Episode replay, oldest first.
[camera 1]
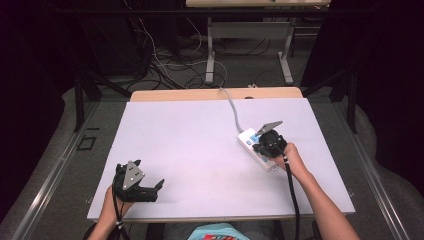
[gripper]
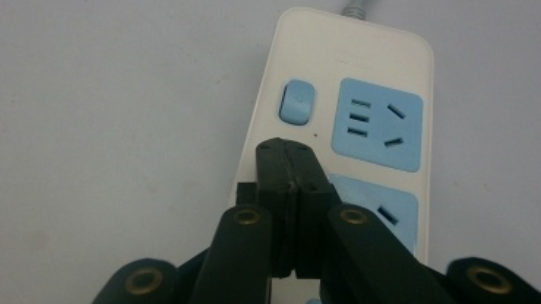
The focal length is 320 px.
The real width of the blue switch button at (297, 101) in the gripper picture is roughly 1.1 cm.
